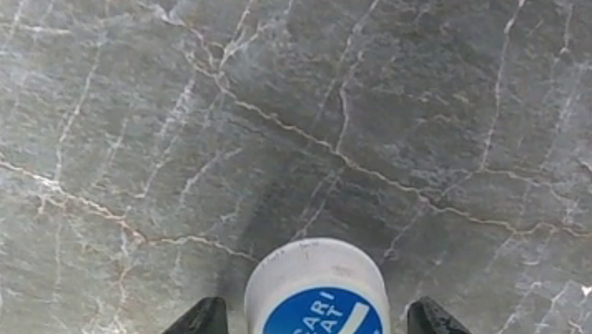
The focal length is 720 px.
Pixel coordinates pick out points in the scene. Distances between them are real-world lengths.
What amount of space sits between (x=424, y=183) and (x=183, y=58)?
54mm

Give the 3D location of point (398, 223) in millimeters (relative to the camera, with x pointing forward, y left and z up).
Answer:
(150, -22, -12)

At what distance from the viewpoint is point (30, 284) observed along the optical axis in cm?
14.8

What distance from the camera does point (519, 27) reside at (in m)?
0.14

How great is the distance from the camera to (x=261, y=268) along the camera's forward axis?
149 mm

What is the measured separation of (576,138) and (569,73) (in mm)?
14

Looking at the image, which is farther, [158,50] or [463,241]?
[463,241]

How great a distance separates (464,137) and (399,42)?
24 mm

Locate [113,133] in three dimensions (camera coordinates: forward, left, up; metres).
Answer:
(0.137, 0.034, 0.006)

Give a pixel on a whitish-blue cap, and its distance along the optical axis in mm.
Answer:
(320, 316), 139 mm

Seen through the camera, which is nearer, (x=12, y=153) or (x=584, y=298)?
(x=12, y=153)

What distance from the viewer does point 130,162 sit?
14.0 cm

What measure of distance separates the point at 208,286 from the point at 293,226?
0.02 m

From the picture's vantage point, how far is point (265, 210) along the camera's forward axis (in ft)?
0.48

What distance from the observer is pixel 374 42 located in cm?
13.5

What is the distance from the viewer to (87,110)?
0.444ft

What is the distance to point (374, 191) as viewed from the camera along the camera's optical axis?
0.15m

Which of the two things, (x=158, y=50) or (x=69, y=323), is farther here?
(x=69, y=323)
